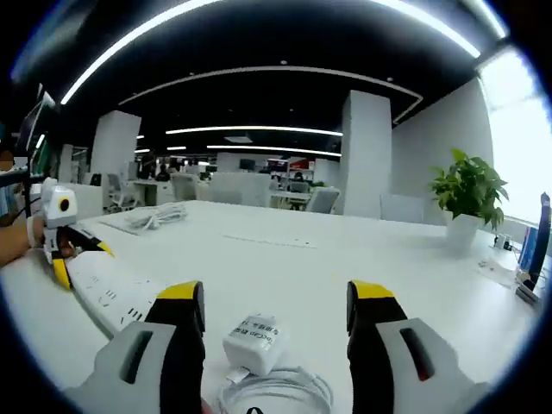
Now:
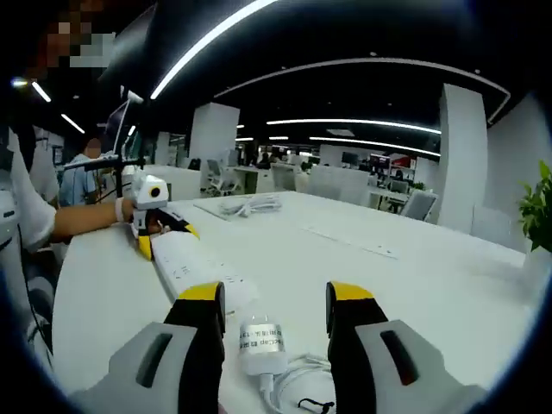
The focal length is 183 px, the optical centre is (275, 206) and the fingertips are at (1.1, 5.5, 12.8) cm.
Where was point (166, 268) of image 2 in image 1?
[89, 296]
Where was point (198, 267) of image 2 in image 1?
[124, 289]
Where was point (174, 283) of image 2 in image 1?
[103, 312]
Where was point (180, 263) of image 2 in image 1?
[103, 287]
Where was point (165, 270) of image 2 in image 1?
[88, 298]
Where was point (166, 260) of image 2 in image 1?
[87, 285]
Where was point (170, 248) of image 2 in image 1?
[88, 271]
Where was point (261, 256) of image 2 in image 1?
[182, 267]
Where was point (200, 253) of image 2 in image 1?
[120, 272]
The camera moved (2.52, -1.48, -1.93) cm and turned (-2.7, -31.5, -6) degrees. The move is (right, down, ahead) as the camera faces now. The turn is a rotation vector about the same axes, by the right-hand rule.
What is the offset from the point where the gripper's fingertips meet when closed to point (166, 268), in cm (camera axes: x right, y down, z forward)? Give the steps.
Same point in image 1: (89, 296)
Lens distortion: too large to triangulate
Depth by eye ≈ 20.9 cm
Right of the camera ≈ -15.1 cm
Down from the camera ≈ 8.6 cm
From the fingertips = (right, down, depth) - fingertips = (-15.1, 8.6, 20.9) - (1.1, 5.5, 12.8) = (-16.2, 3.1, 8.1) cm
Would the fingertips close on that exact spot? no
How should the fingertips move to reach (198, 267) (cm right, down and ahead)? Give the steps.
Same point in image 1: (124, 289)
Lens distortion: too large to triangulate
Depth by eye ≈ 21.6 cm
Right of the camera ≈ -10.1 cm
Down from the camera ≈ 8.1 cm
From the fingertips = (right, down, depth) - fingertips = (-10.1, 8.1, 21.6) - (1.1, 5.5, 12.8) = (-11.2, 2.6, 8.8) cm
Would the fingertips close on that exact spot? no
